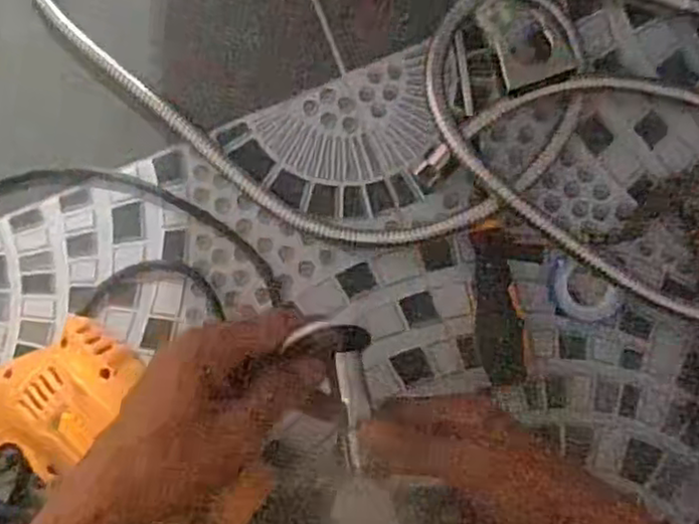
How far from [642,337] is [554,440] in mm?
90

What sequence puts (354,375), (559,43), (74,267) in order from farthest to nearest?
(74,267) → (559,43) → (354,375)

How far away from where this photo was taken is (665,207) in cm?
45.3

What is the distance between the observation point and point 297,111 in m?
0.465

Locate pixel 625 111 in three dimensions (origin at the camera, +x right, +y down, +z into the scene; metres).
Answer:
(0.184, -0.101, 0.457)

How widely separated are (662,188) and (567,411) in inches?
6.33

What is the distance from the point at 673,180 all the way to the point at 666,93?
5.8 centimetres

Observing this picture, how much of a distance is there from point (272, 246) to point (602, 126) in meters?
0.237

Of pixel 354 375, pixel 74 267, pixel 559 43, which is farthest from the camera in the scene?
pixel 74 267

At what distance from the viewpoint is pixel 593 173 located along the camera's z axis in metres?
0.461

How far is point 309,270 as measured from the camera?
468 mm

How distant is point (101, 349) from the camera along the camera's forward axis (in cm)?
42.1

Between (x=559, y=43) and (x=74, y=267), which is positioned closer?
(x=559, y=43)

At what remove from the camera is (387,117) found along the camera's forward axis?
46.4cm

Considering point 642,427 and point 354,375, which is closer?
point 354,375

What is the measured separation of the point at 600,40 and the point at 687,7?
2.18 inches

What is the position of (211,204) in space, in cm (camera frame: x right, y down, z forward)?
(-9.4, -4.0, 46.8)

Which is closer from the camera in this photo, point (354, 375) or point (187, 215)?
point (354, 375)

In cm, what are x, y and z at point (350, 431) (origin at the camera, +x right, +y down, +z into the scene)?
(0.1, 8.5, 34.8)

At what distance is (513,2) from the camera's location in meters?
0.427

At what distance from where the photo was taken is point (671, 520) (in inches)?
17.91

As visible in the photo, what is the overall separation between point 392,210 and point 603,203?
14.1cm

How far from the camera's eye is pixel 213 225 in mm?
468
